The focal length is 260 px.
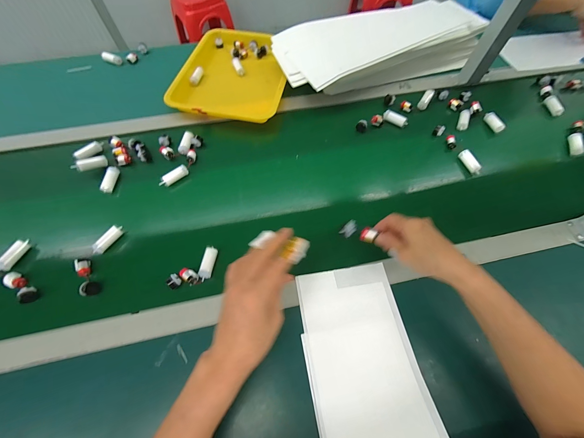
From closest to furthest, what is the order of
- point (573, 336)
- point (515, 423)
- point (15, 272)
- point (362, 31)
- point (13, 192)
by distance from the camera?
1. point (515, 423)
2. point (573, 336)
3. point (15, 272)
4. point (13, 192)
5. point (362, 31)

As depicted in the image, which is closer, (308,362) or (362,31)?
(308,362)

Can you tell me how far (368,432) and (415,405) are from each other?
0.070 meters

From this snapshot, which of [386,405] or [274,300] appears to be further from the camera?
[386,405]

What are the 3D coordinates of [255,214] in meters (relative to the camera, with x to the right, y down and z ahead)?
(-0.071, -0.009, 0.500)

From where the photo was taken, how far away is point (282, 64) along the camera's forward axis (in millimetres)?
618

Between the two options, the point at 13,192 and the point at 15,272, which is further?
the point at 13,192

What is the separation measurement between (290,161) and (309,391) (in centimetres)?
41.3

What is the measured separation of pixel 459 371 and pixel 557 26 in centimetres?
106.8

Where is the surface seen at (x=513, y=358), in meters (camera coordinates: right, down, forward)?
(0.252, 0.158, 0.296)

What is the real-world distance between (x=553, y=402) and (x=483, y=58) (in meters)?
0.692

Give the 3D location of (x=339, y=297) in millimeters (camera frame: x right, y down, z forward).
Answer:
(76, 126, 418)

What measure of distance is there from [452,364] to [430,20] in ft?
2.847

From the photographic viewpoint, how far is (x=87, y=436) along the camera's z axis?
1.103ft

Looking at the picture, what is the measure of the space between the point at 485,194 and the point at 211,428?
2.512 ft

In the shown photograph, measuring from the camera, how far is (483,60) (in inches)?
24.46

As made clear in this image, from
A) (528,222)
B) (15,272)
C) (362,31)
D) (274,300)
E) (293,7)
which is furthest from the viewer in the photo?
(293,7)

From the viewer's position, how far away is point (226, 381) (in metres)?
0.260

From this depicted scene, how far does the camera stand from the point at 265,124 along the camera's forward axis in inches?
23.83

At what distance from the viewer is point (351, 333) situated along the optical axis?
0.395m

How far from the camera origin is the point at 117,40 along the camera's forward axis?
1.851 metres

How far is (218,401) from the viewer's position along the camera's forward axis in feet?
0.848

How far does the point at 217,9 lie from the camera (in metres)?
1.544
